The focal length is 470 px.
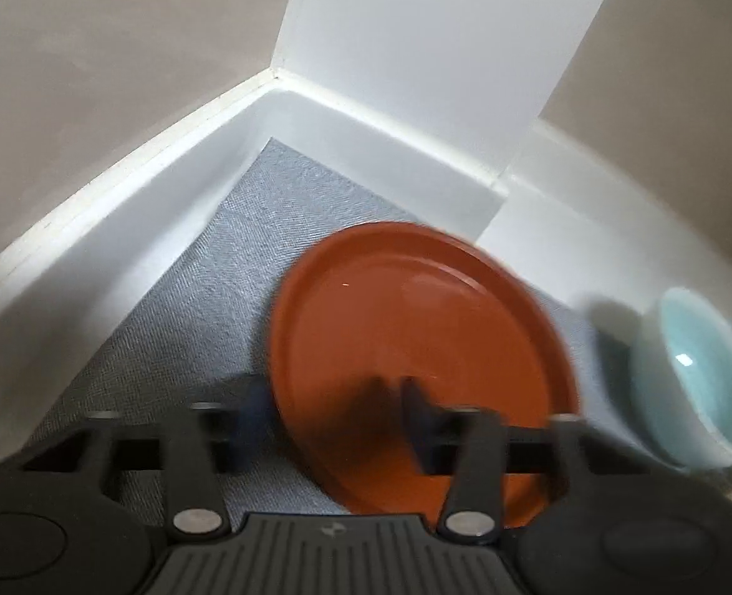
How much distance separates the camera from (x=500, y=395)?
190 millimetres

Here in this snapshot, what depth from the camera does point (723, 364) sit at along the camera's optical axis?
253 millimetres

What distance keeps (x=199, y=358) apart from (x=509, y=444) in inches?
4.53

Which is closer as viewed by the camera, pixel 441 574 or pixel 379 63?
pixel 441 574

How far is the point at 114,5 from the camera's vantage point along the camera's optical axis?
0.102m

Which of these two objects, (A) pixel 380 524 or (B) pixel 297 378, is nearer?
(A) pixel 380 524

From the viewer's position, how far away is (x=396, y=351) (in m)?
0.185

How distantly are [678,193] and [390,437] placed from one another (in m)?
0.369

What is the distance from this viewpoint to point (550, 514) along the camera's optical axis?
0.211 ft

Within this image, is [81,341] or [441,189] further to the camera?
[441,189]

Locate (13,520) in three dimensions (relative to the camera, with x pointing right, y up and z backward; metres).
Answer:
(-0.053, -0.035, -0.049)

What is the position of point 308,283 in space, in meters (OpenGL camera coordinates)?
(-0.022, 0.005, -0.176)

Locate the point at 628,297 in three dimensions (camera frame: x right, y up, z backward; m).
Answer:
(0.210, -0.002, -0.331)

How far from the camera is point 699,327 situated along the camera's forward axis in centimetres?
25.7

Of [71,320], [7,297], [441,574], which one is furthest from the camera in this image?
[71,320]

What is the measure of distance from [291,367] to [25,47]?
13.1 centimetres

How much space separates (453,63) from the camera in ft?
0.702

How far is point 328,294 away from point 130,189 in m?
0.086

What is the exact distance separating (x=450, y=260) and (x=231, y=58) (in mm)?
140

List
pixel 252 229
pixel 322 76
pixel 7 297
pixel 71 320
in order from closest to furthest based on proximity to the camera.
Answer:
pixel 7 297
pixel 71 320
pixel 252 229
pixel 322 76

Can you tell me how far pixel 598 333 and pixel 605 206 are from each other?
15.9 cm

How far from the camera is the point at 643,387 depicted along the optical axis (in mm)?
227

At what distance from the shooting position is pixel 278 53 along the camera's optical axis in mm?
232
